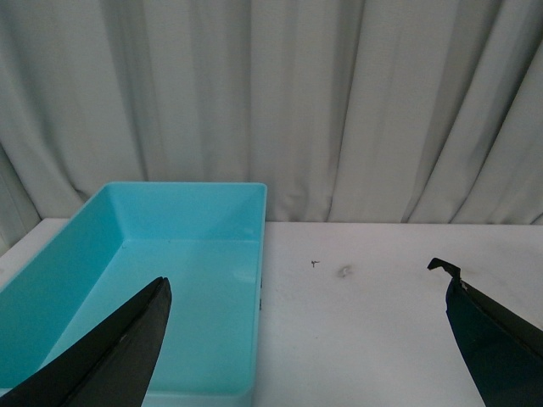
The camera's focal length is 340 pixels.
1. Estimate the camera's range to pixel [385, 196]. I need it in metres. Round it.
The depth is 0.56 m.
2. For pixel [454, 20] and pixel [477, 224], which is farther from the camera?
My answer is pixel [477, 224].
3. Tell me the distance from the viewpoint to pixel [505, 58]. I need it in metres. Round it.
0.43 m.
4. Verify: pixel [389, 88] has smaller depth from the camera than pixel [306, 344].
nope
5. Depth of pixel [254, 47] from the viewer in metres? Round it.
Roughly 0.43 m from the viewpoint.
